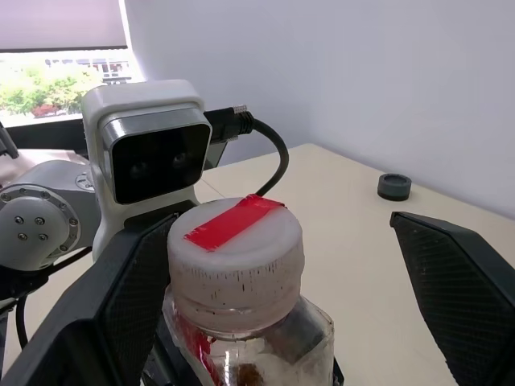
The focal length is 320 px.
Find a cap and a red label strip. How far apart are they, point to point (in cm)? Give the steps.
Cap: pixel (238, 287), depth ≈ 7.9 cm
Red label strip: pixel (212, 235), depth ≈ 8.8 cm
Offset across the image ≈ 1.4 cm
Depth offset = 8.8 - 7.9 = 0.9 cm
Total distance = √(offset across the image² + depth offset²) = √(1.4² + 0.9²) = 1.7 cm
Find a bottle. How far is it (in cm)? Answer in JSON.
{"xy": [244, 327], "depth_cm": 8.4}
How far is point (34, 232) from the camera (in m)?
0.210
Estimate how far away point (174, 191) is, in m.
0.154
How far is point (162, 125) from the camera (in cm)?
12.3
